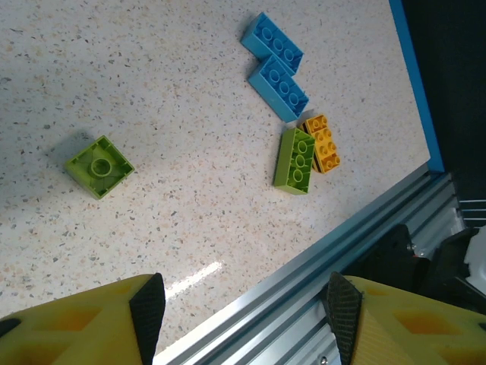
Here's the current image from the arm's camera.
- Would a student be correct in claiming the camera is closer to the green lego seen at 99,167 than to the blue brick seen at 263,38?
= yes
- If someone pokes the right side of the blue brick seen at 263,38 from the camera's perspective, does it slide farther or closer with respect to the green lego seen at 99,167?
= closer
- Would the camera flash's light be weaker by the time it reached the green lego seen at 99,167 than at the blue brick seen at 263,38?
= no
